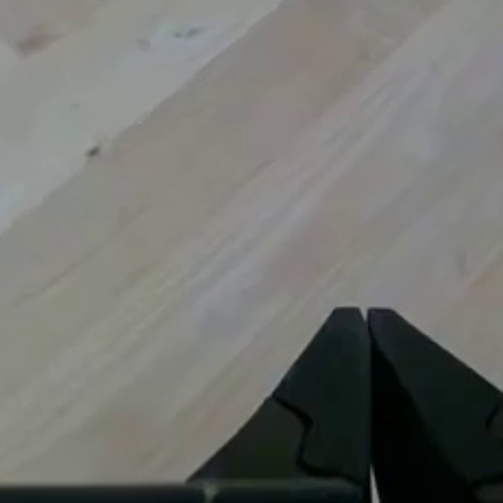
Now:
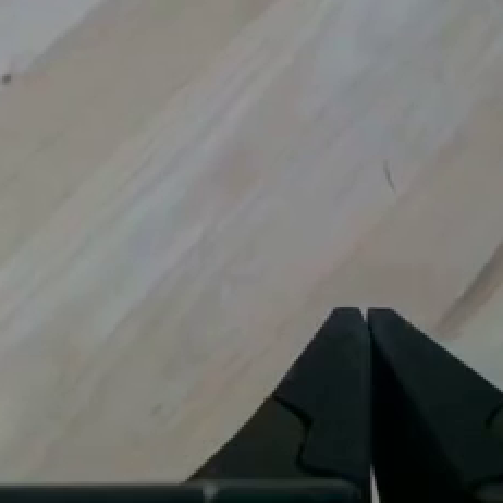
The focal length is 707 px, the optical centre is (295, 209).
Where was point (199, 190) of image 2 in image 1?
[273, 271]
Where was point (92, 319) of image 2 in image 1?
[163, 396]
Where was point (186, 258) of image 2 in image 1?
[258, 339]
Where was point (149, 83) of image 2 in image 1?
[229, 162]
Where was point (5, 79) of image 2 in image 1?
[92, 152]
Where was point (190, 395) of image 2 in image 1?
hidden
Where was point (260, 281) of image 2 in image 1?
hidden
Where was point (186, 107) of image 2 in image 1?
[264, 188]
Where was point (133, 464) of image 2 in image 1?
out of view
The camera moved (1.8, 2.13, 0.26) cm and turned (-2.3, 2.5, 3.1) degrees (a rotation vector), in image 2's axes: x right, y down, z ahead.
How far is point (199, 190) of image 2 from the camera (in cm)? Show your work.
Same point in image 1: (273, 271)
Lens distortion: small
Corrected for the turn = (273, 271) rotated by (2.3, -2.5, -3.1) degrees = (245, 245)
Disparity in y = 245 − 190 = 55 px
Pixels from centre = 245 − 209 = 36 px
Depth = (focal length × move down − pixels from centre × move ahead) ÷ disparity = (707 × 2.13 − 36 × 0.26) ÷ 55 = (1505.91 − 9.36) ÷ 55 = 1496.55 ÷ 55 = 27.2 cm
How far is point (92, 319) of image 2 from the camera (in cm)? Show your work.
Same point in image 1: (163, 396)
Lens distortion: small
Corrected for the turn = (163, 396) rotated by (2.3, -2.5, -3.1) degrees = (142, 375)
Disparity in y = 375 − 319 = 56 px
Pixels from centre = 375 − 209 = 166 px
Depth = (focal length × move down − pixels from centre × move ahead) ÷ disparity = (707 × 2.13 − 166 × 0.26) ÷ 56 = (1505.91 − 43.16) ÷ 56 = 1462.75 ÷ 56 = 26.1 cm
